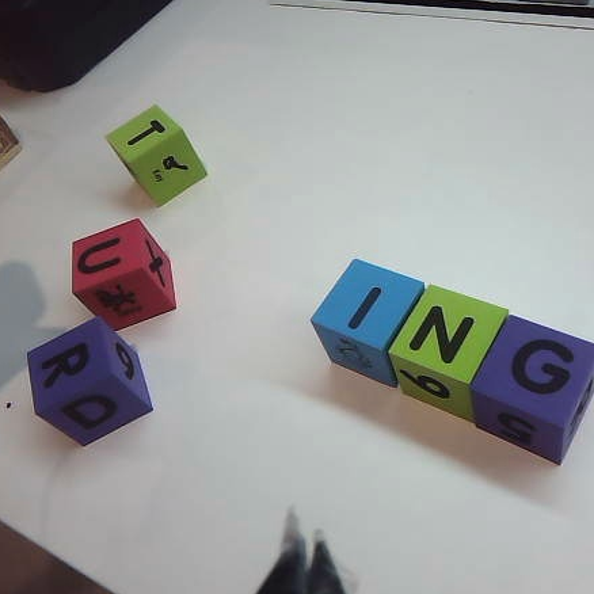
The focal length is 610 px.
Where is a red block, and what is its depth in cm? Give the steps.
Position in the image: (122, 274)
Edges: (75, 293), (167, 258)
Span in pixels = sqrt((167 - 75)^2 + (293 - 258)^2) = 98 px
True span ≈ 7.2 cm
Distance from the camera = focal length * true span / span in pixels = 610 * 7.2 / 98 = 44.8 cm
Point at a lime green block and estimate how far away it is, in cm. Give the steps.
Position in the image: (442, 342)
Edges: (425, 401), (461, 294)
Span in pixels = sqrt((461 - 425)^2 + (401 - 294)^2) = 113 px
True span ≈ 6.6 cm
Distance from the camera = focal length * true span / span in pixels = 610 * 6.6 / 113 = 35.6 cm
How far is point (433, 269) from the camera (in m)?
0.428
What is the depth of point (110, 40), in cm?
68.7
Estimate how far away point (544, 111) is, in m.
0.493
